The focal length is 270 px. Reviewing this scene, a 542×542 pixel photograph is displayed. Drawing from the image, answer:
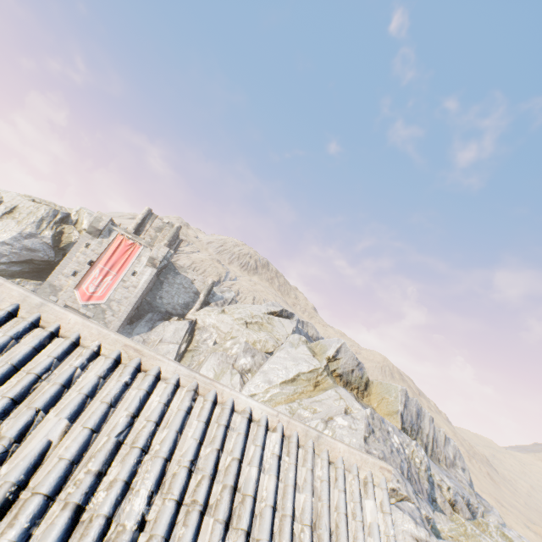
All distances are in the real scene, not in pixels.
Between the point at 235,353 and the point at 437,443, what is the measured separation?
67.7 feet

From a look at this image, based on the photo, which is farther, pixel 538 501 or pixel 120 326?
pixel 538 501

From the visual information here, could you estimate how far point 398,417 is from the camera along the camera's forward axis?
21875 mm

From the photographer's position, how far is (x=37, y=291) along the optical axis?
1135 inches

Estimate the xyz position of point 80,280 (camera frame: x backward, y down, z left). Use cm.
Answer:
(-3008, 108, 2110)

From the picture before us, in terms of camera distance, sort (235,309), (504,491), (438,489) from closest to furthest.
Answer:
1. (438,489)
2. (235,309)
3. (504,491)

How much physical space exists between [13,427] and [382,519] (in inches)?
125

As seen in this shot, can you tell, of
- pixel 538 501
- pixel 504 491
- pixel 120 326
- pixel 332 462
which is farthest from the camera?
pixel 538 501

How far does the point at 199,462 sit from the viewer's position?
2172 millimetres

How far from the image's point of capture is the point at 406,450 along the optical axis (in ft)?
54.6

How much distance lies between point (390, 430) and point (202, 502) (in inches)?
728

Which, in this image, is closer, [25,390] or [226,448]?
[25,390]

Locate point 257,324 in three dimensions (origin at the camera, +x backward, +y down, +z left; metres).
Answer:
(-33.31, 6.61, 1.72)

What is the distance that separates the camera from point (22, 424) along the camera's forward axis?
1.81 metres

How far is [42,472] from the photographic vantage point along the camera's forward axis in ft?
5.69

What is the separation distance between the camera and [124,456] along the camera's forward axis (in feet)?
6.49

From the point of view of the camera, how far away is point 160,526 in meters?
1.78

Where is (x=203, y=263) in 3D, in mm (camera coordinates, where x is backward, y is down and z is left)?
(-77938, -2070, 19363)

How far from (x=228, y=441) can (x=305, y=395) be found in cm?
2152

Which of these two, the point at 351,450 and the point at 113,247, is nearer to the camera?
the point at 351,450

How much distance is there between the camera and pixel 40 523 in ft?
5.17

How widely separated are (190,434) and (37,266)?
38.5 meters

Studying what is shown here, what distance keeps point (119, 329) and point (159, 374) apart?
108 feet
